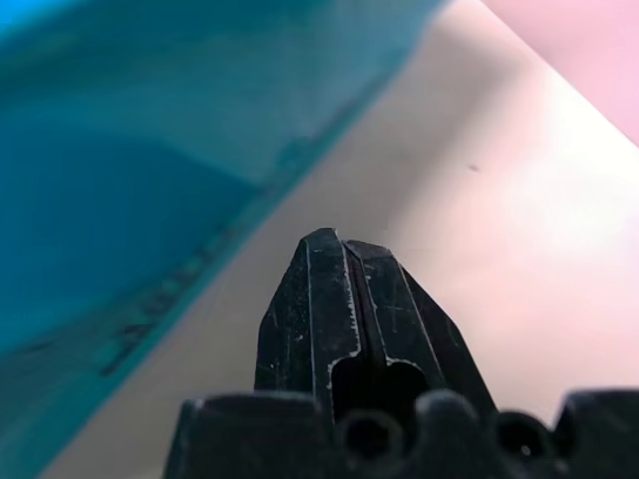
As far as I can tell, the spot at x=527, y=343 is 0.128 meters from the camera.
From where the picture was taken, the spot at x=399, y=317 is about 0.071 meters away.
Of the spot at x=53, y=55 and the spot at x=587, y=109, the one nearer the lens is the spot at x=53, y=55.
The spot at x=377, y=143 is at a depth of 0.153 meters.
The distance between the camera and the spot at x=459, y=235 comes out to 0.143 meters.
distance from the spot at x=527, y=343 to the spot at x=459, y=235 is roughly 0.036 meters
